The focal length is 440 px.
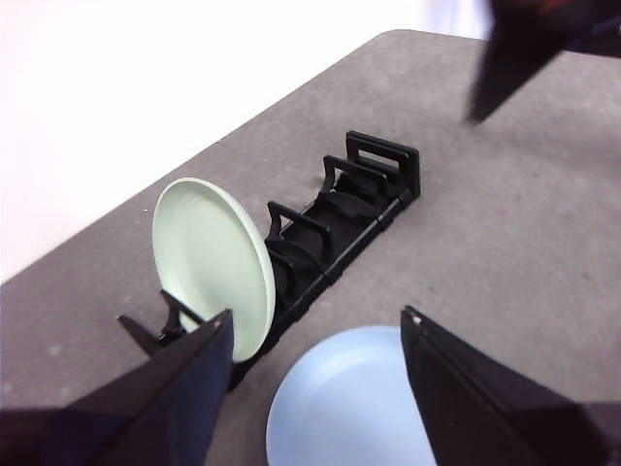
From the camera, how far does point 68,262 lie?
676 mm

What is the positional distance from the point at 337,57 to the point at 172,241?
0.681 m

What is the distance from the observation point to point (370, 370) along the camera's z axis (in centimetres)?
45.1

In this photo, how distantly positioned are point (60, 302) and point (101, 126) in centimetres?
27.3

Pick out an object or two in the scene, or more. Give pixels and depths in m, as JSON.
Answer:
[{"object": "rack", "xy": [359, 185], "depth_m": 0.635}, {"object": "green plate", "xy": [209, 263], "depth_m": 0.487}, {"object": "blue plate", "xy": [349, 409], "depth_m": 0.429}]

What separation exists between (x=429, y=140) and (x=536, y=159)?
0.163 metres

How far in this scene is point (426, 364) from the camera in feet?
0.358

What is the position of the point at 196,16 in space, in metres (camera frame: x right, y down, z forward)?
(-0.200, -0.359, 0.730)

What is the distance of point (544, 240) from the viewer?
528 mm

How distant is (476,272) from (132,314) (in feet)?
1.427

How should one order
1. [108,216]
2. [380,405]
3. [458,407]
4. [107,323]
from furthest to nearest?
[108,216] > [107,323] > [380,405] > [458,407]

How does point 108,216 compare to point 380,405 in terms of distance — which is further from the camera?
point 108,216

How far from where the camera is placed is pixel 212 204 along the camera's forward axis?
0.452 meters

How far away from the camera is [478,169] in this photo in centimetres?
64.4

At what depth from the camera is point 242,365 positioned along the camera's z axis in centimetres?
47.3

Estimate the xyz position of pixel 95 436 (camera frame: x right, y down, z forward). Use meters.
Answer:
(-0.032, 0.029, 0.064)

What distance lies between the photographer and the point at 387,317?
0.495 m

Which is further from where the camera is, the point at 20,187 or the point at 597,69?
the point at 597,69
